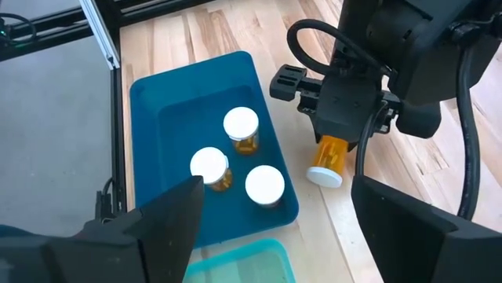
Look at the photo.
As seen in the photo, from the gripper the bottle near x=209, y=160 is off to the left.
toward the round white cap near x=263, y=179, the camera-relative depth direction for the dark blue bin near x=183, y=98: closer
The side of the image the dark blue bin near x=183, y=98 must move toward to reach the round white cap near x=263, y=179 is the right.
